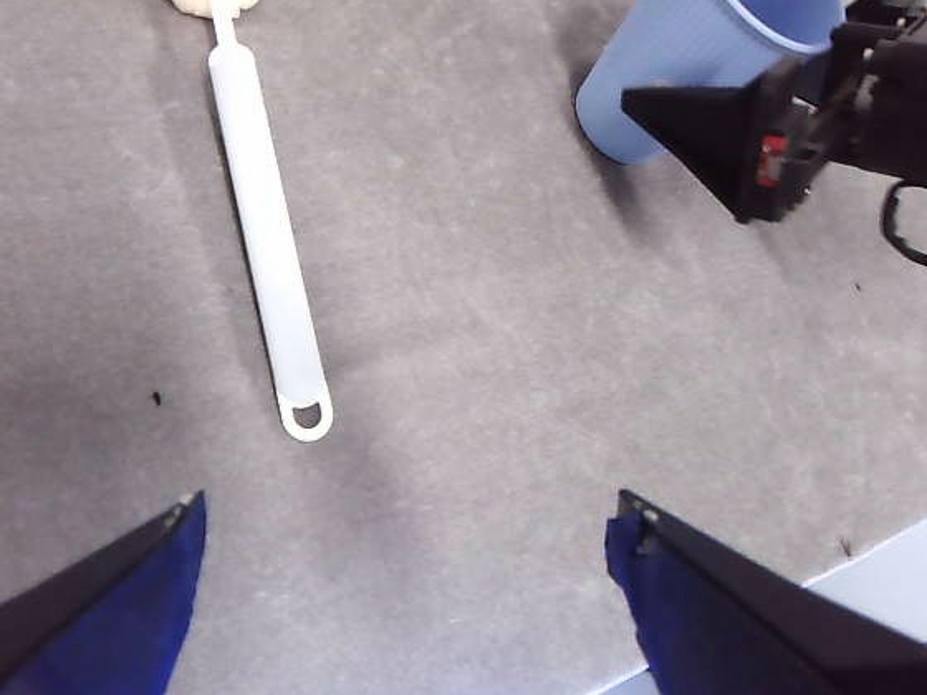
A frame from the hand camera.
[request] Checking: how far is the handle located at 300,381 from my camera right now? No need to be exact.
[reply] 28 centimetres
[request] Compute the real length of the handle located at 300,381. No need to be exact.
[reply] 17 centimetres
